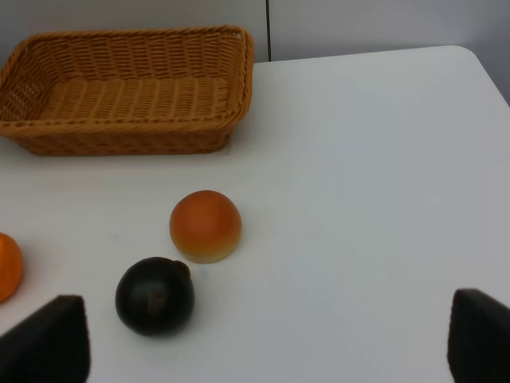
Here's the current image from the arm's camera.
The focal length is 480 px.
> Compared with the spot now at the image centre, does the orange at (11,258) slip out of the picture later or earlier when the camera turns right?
earlier
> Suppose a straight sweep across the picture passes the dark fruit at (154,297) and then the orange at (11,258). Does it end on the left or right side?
left
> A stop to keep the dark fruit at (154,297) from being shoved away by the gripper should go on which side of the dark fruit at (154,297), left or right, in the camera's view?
left
